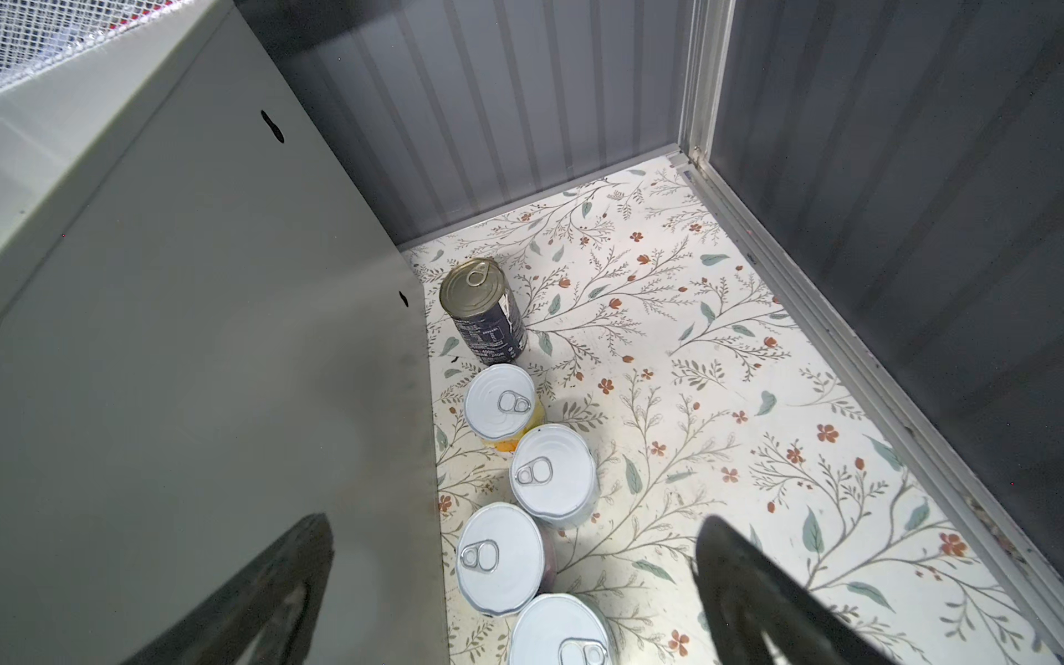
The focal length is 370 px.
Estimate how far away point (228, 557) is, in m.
0.166
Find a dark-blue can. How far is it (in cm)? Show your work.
Pixel: (486, 322)
Edges: (458, 266), (515, 358)
Apparent size = √((515 − 458)² + (358 − 266)²) = 108 px
Physical size ≈ 12.1 cm
Distance = focal length × physical size / apparent size = 370 × 12.1 / 108 = 41.5 cm
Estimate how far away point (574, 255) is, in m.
0.527
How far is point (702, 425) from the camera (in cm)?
36.8
